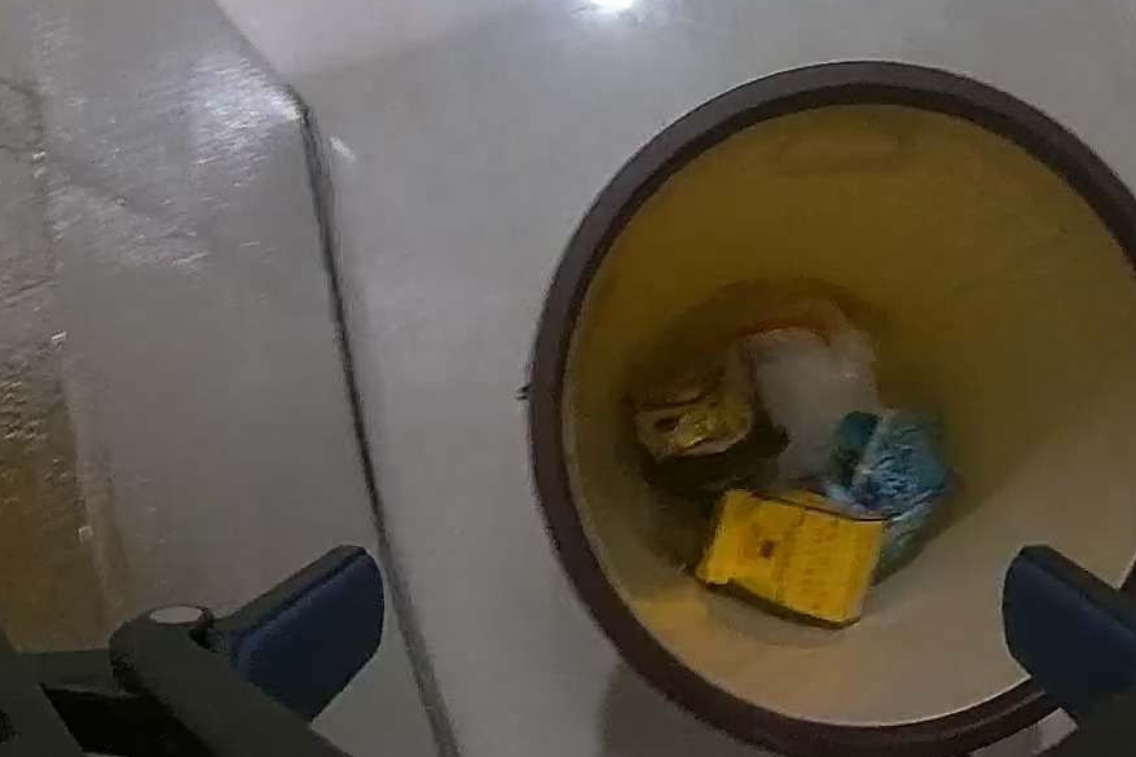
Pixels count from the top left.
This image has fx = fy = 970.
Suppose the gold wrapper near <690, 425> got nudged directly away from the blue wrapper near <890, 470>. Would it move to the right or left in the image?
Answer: left
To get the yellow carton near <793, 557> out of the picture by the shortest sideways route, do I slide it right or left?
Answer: right
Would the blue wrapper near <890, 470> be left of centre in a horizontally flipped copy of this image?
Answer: yes
